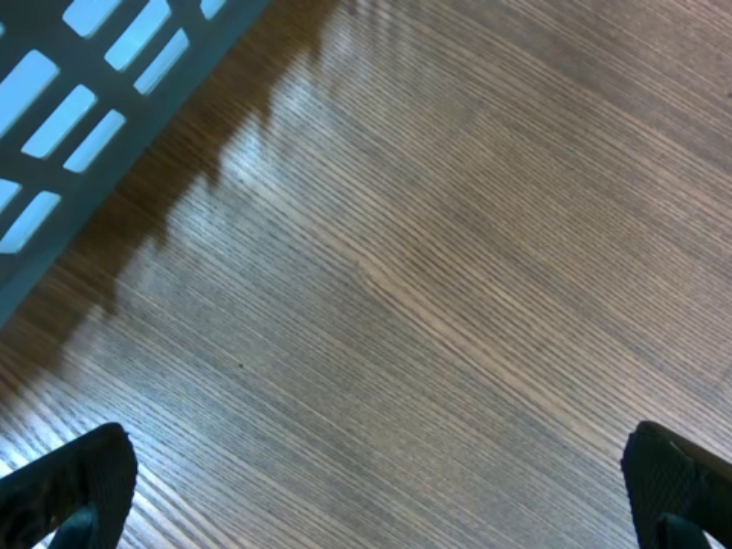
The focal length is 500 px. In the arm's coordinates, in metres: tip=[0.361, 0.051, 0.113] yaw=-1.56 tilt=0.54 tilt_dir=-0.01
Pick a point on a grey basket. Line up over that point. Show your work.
Grey basket: pixel (43, 84)
Spot straight below the gripper: (378, 376)
Gap right in the picture: about -0.095 m
Gap up in the picture: about 0.090 m
Picture right, in the arm's axes = (cos(yaw), sin(yaw)) = (cos(-1.56), sin(-1.56)) = (0.011, -1.000)
Picture up, in the arm's axes = (-sin(yaw), cos(yaw)) = (1.000, 0.011)
Move = gap right * picture right + gap up * picture up = -0.095 * (0.011, -1.000) + 0.090 * (1.000, 0.011) = (0.089, 0.096) m
New position = tip + move = (0.361, 0.051) + (0.089, 0.096) = (0.450, 0.147) m
Length of the move = sqrt(0.089^2 + 0.096^2) = 0.131 m
Lined up already (within 0.02 m)? 0.131 >= 0.02, so no
